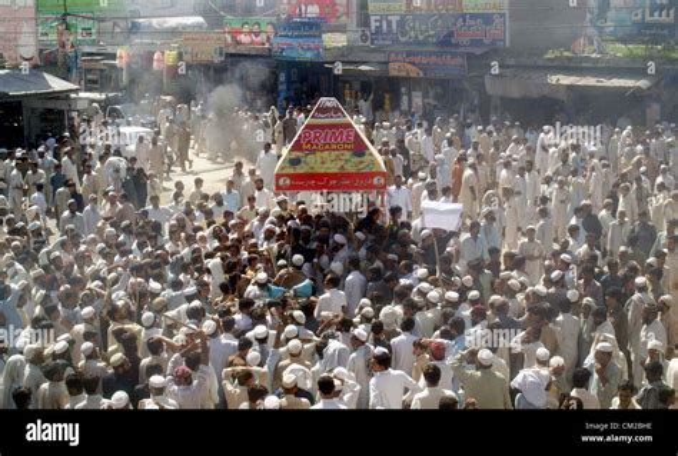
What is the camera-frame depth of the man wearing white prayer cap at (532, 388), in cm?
574.6
